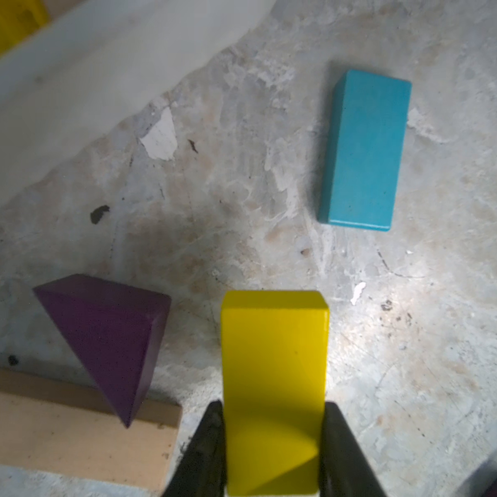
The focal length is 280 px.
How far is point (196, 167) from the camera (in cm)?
12.4
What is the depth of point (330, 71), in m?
0.13
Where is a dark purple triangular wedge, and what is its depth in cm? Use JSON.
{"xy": [109, 336], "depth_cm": 9.8}
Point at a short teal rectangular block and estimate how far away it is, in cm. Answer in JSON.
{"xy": [364, 151], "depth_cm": 11.7}
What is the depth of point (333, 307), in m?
0.14
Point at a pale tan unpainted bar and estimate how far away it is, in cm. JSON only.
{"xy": [48, 430], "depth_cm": 11.5}
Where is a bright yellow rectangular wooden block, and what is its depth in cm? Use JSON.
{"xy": [274, 344], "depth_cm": 7.4}
